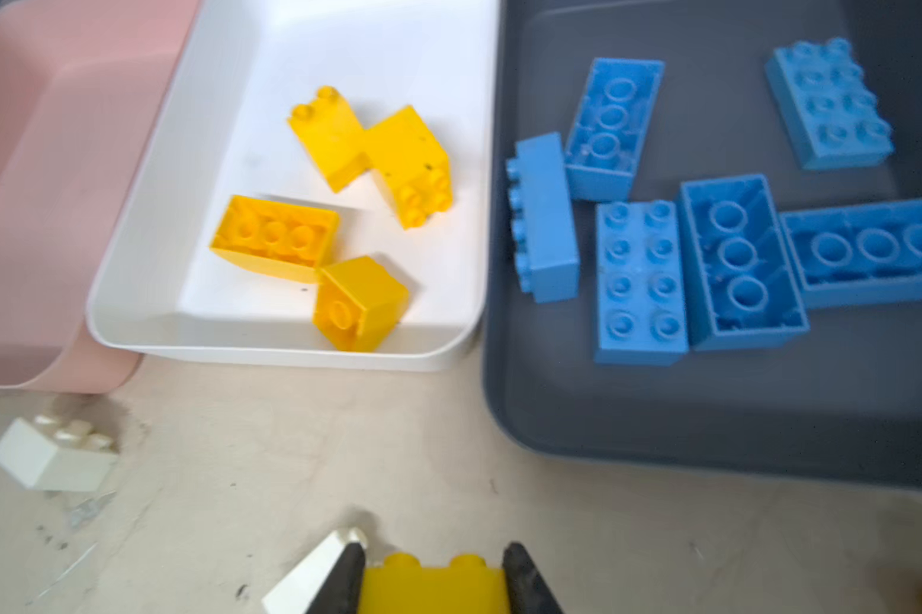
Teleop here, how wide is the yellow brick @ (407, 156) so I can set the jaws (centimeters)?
Roughly 3.5 cm.

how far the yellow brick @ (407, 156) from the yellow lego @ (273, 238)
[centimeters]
Looks like 7.6 cm.

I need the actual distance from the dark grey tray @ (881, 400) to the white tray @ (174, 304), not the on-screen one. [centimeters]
It comes to 33.0 cm.

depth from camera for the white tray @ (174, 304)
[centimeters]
About 22.6 cm from the camera.

